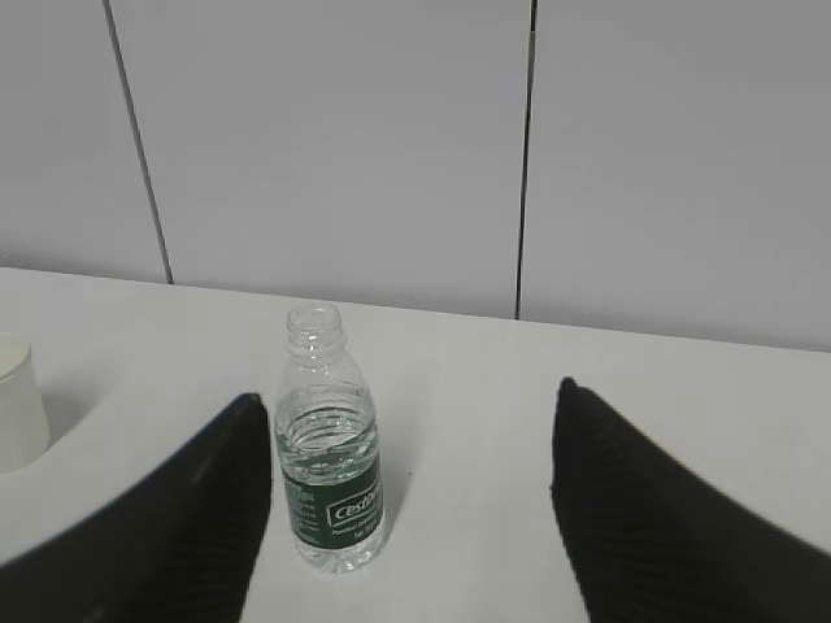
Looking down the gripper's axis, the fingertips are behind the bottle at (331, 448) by 19 cm.
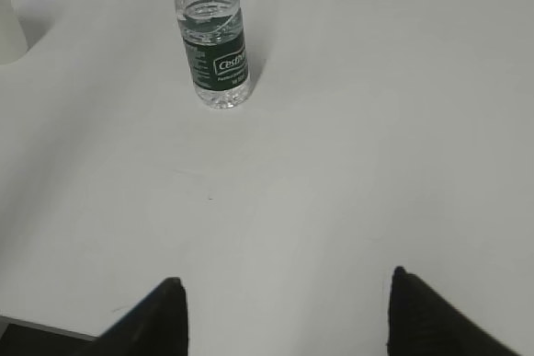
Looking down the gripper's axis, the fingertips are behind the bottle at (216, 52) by 35 cm.
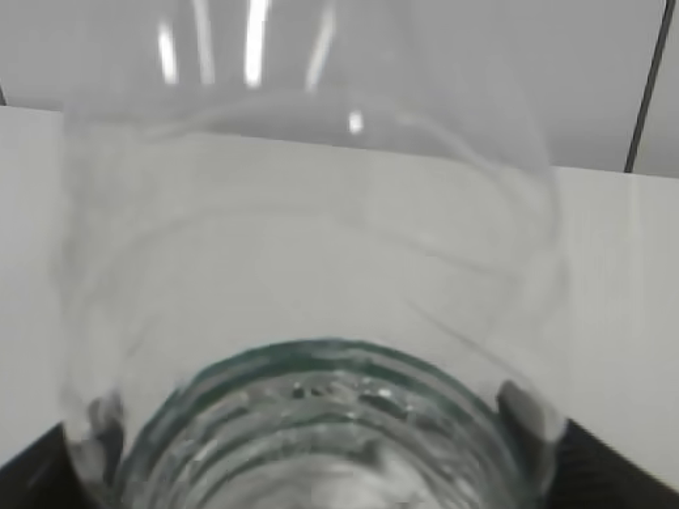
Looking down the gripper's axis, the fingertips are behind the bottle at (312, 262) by 17 cm.
